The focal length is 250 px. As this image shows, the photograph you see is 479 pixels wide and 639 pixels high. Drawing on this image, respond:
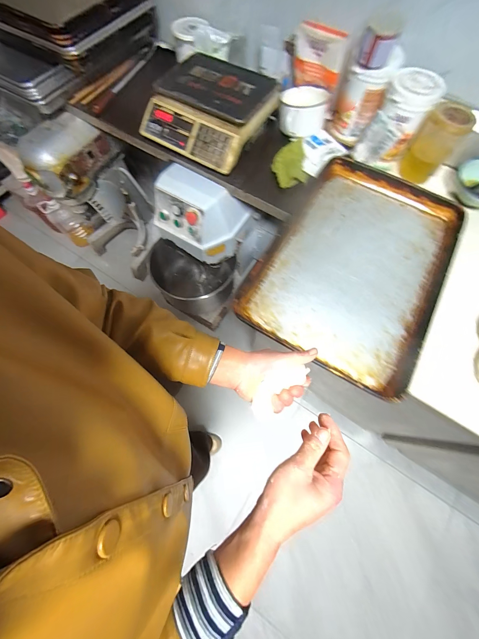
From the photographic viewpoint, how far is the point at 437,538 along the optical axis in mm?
1108

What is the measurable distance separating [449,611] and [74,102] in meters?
2.438

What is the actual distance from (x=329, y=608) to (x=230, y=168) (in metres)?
1.810

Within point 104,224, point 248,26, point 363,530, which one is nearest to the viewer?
point 248,26

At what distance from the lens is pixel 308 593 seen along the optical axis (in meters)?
1.153

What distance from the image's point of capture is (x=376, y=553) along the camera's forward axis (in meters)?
1.168

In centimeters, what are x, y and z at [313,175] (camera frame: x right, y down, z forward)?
(22.6, -44.2, 77.5)

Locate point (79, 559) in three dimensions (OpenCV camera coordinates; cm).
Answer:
(-8.2, 12.3, 13.0)

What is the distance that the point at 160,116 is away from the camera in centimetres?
78.4

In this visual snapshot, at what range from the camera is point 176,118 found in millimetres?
776

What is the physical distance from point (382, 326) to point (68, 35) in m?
1.219

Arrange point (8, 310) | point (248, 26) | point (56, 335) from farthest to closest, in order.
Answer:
point (248, 26)
point (56, 335)
point (8, 310)

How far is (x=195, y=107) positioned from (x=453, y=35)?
677 mm

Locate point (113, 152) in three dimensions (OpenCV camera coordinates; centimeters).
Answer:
(-54.6, -72.5, 109.3)

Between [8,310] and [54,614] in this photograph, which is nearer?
[54,614]

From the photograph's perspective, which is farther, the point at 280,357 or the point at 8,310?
the point at 280,357

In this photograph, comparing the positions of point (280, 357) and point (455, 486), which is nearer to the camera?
point (280, 357)

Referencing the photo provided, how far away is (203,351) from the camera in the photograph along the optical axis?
0.346m

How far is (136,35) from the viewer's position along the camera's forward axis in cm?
91.9

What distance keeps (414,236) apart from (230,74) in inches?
29.08

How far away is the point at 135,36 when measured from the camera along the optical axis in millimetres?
922

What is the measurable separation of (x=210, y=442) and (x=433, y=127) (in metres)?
1.389

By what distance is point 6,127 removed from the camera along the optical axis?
1.169 metres
